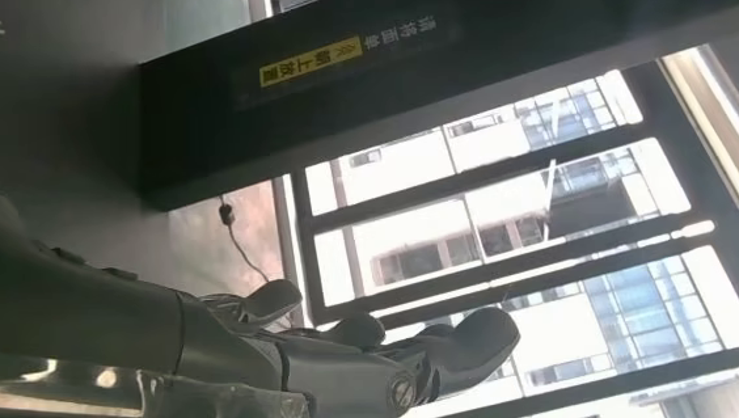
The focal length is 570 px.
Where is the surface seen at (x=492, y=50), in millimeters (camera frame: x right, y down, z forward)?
(94, -122, 428)

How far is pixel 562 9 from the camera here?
427 mm

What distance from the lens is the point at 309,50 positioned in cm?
47.2

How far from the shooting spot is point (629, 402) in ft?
8.378

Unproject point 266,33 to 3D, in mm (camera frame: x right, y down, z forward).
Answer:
(-91, -156, 491)

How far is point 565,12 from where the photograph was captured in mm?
426

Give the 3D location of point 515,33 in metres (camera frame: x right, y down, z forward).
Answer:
(0.113, -0.135, 0.430)

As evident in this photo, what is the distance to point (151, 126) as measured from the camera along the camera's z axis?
48.4 cm

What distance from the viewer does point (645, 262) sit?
2.704m

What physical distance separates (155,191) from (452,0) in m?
0.290

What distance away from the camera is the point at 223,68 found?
0.488 metres

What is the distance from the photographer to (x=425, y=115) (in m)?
0.433

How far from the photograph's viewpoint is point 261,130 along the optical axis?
0.452 meters
